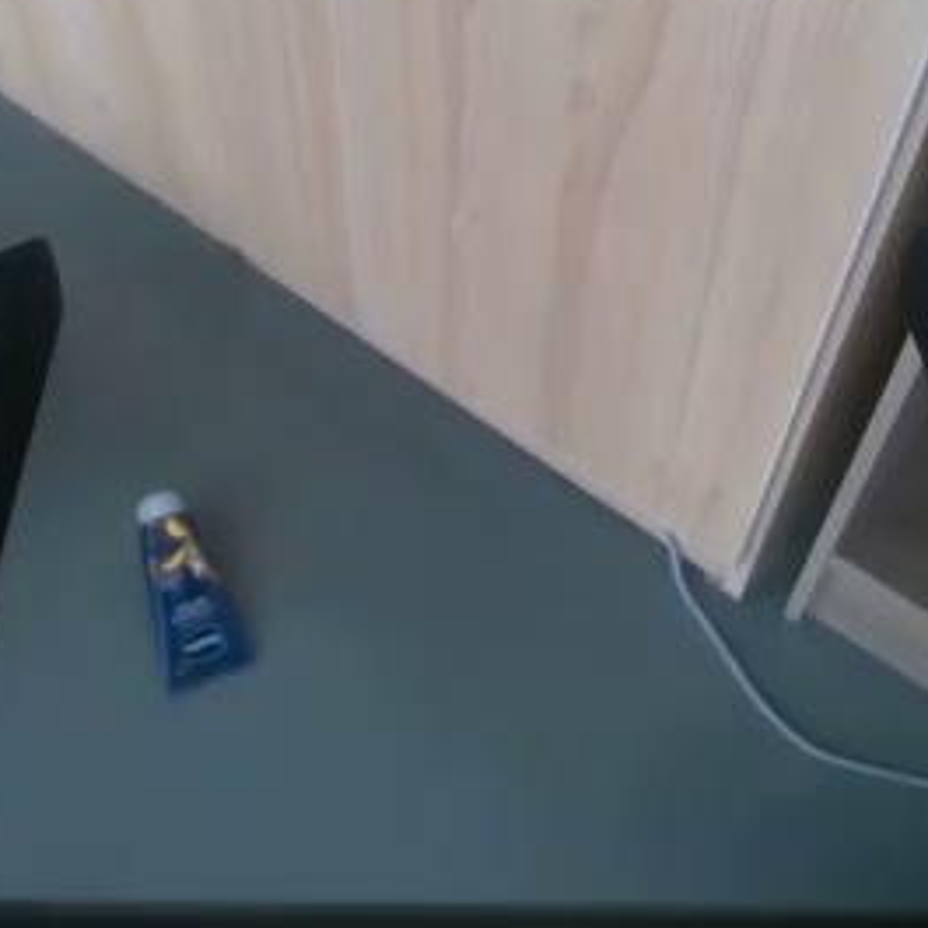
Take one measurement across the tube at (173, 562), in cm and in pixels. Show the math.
True span ≈ 18.3 cm
Edge pixels: (151, 494), (212, 677)
Span in the image = √((212 − 151)² + (677 − 494)²) = 193 px
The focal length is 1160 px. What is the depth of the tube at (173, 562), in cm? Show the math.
Depth = focal length × true span / span in the image = 1160 × 18.3 / 193 = 110.0 cm
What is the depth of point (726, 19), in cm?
67.1
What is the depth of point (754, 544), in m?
0.989
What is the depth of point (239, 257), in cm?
134.1
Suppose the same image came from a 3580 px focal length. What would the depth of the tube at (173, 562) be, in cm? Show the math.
Depth = focal length × true span / span in the image = 3580 × 18.3 / 193 = 339.5 cm
